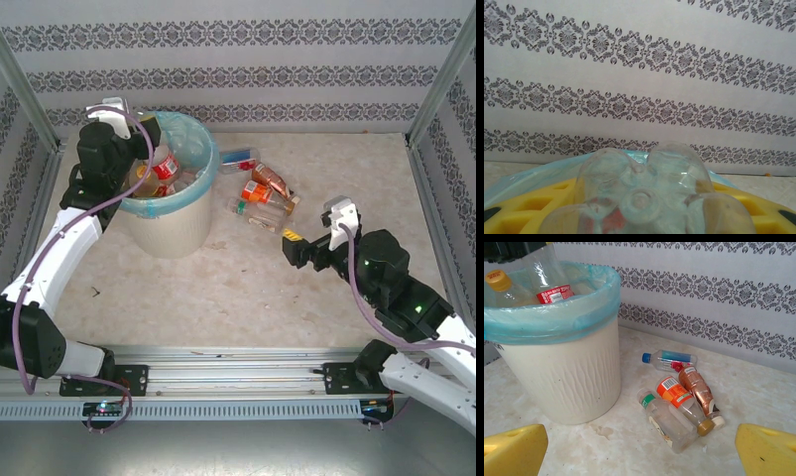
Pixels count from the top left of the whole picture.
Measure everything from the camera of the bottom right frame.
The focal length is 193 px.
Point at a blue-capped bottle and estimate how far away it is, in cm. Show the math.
Location: (669, 359)
Opposite edges: (641, 357), (695, 364)
Apparent size = sqrt((695 - 641)^2 + (364 - 357)^2) = 54 px
True size: about 16.0 cm
Depth = focal length * true size / apparent size = 193 * 16.0 / 54 = 57.2 cm
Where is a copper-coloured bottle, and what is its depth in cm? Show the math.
Location: (697, 388)
Opposite edges: (683, 369), (724, 424)
Apparent size = sqrt((724 - 683)^2 + (424 - 369)^2) = 69 px
True size: about 16.2 cm
Depth = focal length * true size / apparent size = 193 * 16.2 / 69 = 45.3 cm
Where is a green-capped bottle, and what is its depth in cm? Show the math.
Location: (664, 420)
Opposite edges: (642, 388), (689, 445)
Apparent size = sqrt((689 - 642)^2 + (445 - 388)^2) = 74 px
True size: about 16.2 cm
Depth = focal length * true size / apparent size = 193 * 16.2 / 74 = 42.3 cm
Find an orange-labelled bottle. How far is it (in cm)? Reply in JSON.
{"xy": [677, 394], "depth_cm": 44.2}
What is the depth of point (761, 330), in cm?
55.9
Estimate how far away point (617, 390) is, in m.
0.489
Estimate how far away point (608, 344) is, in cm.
36.5
